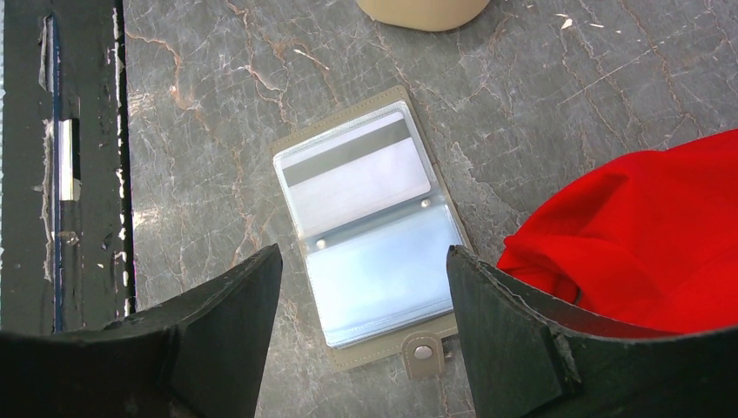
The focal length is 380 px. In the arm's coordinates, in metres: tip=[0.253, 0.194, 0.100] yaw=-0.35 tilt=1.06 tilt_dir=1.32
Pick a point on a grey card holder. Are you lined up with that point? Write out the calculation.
Grey card holder: at (375, 218)
Spot straight below the gripper: (388, 259)
Gap right in the picture ≈ -0.008 m
Gap up in the picture ≈ 0.026 m
Picture right, in the arm's axes = (cos(yaw), sin(yaw)) = (cos(-0.35), sin(-0.35)) = (0.939, -0.343)
Picture up, in the arm's axes = (-sin(yaw), cos(yaw)) = (0.343, 0.939)
Move = gap right × picture right + gap up × picture up = -0.008 × (0.939, -0.343) + 0.026 × (0.343, 0.939) = (0.001, 0.027) m
Goal = tip + move = (0.253, 0.194) + (0.001, 0.027) = (0.254, 0.221) m
Distance to move = √(0.001² + 0.027²) = 0.027 m
Lined up (within 0.02 m)? 0.027 ≥ 0.02, so no
